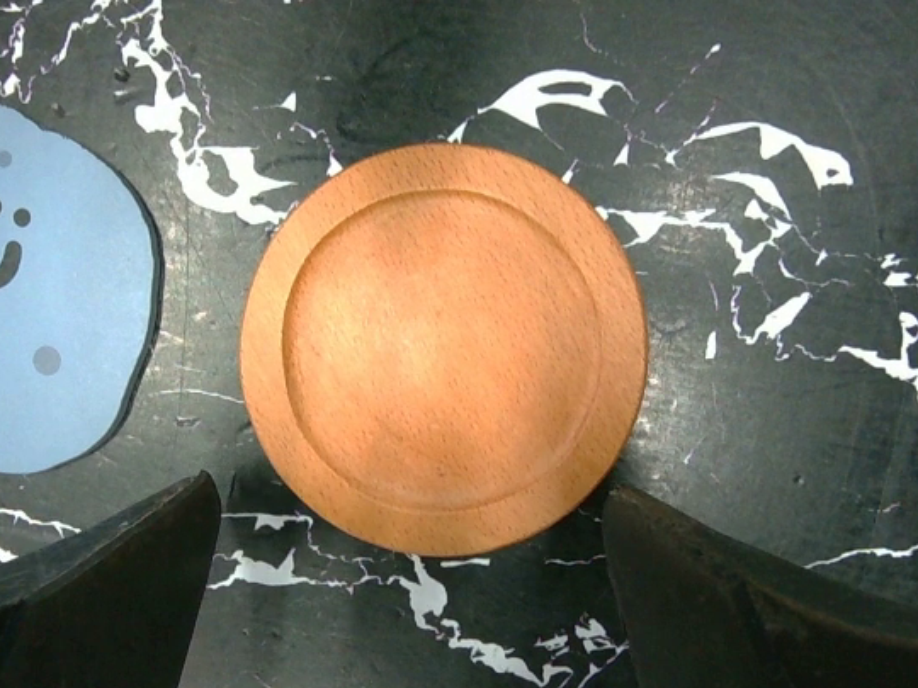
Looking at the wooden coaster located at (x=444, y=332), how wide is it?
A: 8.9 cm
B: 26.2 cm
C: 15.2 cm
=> A
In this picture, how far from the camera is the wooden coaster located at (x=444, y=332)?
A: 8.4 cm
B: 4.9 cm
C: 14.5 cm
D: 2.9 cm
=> C
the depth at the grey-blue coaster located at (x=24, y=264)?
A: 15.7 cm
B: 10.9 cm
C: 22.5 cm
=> A
